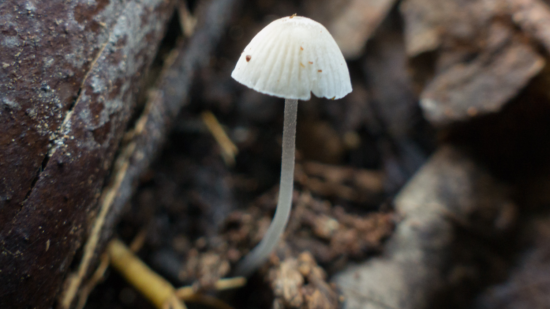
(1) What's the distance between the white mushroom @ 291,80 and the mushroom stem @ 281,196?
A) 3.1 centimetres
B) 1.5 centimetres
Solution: B
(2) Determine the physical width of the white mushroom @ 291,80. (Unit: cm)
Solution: 1.2 centimetres.
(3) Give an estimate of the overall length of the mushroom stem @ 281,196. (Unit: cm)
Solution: 2.1 centimetres.
